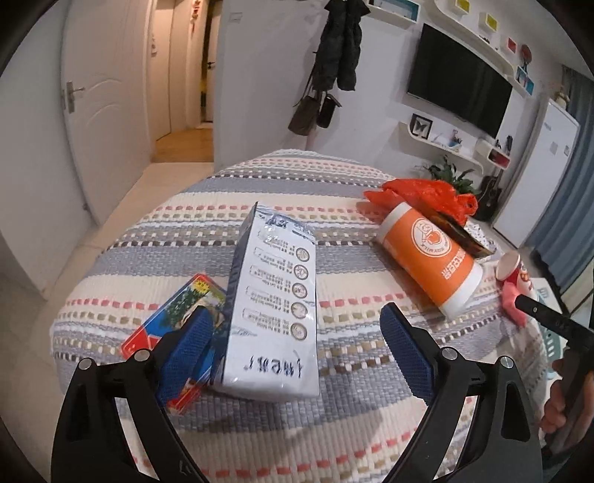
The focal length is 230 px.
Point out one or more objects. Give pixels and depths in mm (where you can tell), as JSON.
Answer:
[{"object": "orange cup", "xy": [430, 256], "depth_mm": 191}, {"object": "red plastic bag", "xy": [423, 193], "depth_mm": 243}, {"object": "striped round table", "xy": [260, 178], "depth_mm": 315}, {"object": "door", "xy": [107, 112]}, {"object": "red card pack", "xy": [174, 327]}]

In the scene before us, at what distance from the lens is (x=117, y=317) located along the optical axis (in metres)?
0.142

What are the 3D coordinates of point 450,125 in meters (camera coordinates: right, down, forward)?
(1.302, -1.021, 1.415)

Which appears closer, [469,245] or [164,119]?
[469,245]

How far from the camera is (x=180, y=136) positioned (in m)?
2.374

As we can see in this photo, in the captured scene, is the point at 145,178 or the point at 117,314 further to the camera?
the point at 145,178

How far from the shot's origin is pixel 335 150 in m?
1.656

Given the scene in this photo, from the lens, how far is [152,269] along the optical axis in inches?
7.29

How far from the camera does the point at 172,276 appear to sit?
0.605 feet

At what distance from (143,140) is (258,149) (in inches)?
47.57

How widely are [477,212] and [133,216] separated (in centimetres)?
315.0

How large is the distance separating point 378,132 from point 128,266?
5.942ft

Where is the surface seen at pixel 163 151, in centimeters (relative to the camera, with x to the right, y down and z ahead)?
(-146.5, -104.4, 204.6)

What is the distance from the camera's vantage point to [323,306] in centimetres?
19.1

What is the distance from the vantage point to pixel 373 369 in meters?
0.157

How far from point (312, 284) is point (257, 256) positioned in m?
0.040

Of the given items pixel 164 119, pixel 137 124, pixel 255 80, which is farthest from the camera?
pixel 164 119

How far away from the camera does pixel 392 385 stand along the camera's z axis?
14.7 centimetres
